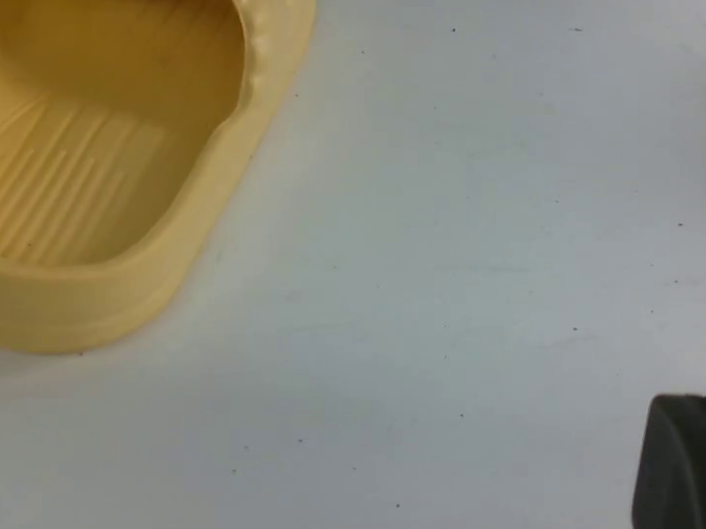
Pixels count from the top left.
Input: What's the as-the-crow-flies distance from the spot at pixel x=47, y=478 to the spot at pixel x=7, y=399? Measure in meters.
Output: about 0.026 m
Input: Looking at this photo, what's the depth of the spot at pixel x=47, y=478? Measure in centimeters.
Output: about 21.5 cm
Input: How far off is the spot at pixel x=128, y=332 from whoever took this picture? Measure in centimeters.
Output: about 24.0 cm
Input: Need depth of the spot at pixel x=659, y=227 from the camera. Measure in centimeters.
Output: about 31.7 cm
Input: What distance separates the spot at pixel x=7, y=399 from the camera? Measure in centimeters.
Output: about 22.8 cm
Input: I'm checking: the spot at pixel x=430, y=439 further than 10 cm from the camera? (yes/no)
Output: yes
